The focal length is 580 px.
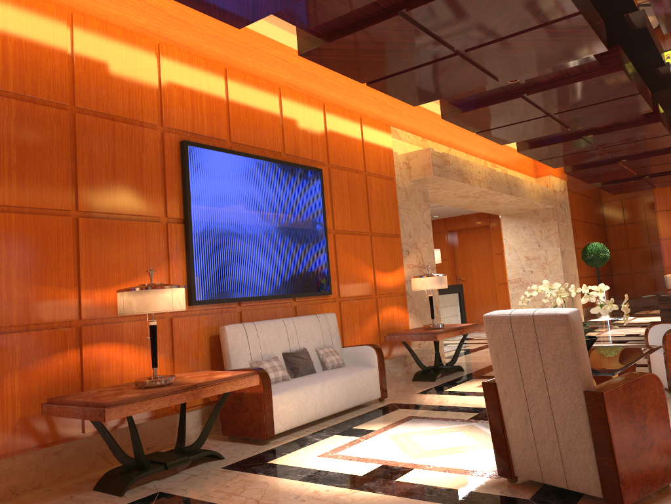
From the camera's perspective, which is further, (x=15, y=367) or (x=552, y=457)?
(x=15, y=367)

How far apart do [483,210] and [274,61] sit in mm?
7868

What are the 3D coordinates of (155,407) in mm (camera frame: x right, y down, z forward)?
(-1116, 1110, 3603)

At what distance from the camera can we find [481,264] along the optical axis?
16.2 metres

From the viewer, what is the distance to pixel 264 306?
5777 mm

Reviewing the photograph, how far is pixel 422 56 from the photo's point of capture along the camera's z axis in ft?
17.9

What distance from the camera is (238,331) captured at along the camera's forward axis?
5.07 meters

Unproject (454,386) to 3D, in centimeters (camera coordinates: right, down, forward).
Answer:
(134, 177, 655)

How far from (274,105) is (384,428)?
3499 millimetres

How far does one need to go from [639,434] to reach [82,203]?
12.7ft

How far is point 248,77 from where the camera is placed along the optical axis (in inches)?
236

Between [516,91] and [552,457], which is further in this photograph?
[516,91]

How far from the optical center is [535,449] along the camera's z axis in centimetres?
305

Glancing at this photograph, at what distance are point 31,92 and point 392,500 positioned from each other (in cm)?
361

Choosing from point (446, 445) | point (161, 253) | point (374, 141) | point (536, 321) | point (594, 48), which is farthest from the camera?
point (374, 141)

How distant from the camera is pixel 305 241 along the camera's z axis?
6.31m

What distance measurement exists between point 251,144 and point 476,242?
11504 mm

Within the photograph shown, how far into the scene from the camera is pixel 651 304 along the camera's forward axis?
18304 mm

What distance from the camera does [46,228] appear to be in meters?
4.09

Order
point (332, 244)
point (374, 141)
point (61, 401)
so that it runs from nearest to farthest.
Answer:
1. point (61, 401)
2. point (332, 244)
3. point (374, 141)

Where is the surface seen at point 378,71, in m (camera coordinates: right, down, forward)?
(0.43, -1.56, 5.77)

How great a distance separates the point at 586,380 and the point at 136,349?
129 inches

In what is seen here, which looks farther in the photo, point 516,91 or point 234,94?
point 516,91
